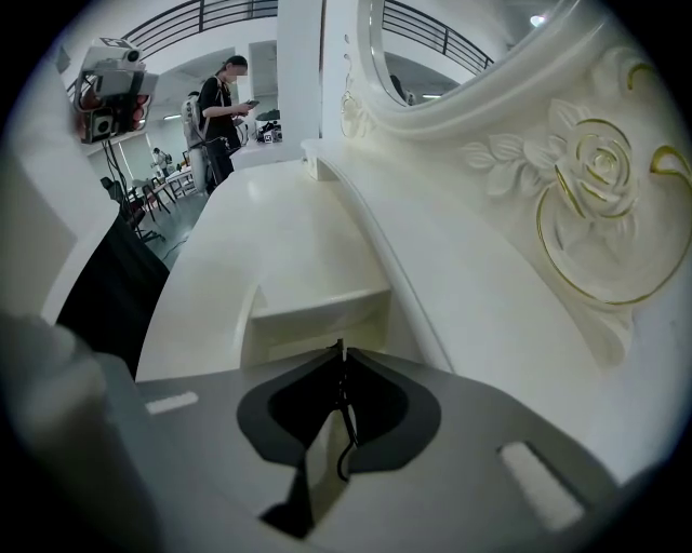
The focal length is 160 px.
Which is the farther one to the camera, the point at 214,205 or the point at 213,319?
the point at 214,205

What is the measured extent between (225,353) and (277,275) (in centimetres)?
10.9

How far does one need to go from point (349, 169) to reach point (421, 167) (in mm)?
106

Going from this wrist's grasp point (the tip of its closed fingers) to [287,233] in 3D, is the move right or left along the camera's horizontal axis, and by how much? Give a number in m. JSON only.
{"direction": "left", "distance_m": 0.093}

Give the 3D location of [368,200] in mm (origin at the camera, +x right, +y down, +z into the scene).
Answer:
(22, -74, 156)

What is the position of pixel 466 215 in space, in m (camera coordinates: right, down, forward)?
(0.130, -0.063, 0.148)

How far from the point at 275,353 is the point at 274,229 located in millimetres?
208

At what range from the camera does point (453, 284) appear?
92 millimetres

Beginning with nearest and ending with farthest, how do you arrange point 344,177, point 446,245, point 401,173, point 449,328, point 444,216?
point 449,328 → point 446,245 → point 444,216 → point 344,177 → point 401,173

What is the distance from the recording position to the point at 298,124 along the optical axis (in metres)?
0.81

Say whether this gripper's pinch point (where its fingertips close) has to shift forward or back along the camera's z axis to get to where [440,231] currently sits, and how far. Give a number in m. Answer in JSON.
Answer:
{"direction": "forward", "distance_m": 0.020}

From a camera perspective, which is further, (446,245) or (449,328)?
(446,245)

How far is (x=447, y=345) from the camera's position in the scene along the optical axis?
0.235 ft

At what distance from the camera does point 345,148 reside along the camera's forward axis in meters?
0.36

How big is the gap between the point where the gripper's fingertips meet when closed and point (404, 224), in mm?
113

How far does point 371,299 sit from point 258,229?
24.7 cm

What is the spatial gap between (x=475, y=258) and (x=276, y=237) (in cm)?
26.4

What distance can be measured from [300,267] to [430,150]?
9.50 inches

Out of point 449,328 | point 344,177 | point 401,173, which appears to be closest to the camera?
point 449,328

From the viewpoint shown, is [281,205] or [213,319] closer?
[213,319]

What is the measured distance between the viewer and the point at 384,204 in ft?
0.49

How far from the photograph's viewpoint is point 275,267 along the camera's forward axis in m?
0.21

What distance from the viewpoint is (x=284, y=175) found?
0.47 meters

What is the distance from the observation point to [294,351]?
142mm

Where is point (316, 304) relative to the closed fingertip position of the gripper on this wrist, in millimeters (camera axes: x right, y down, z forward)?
(-14, -32, 3)

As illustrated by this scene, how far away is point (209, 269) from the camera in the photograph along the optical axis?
0.20 metres

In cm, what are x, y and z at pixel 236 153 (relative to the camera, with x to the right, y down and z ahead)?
(-74.8, -81.2, 83.2)
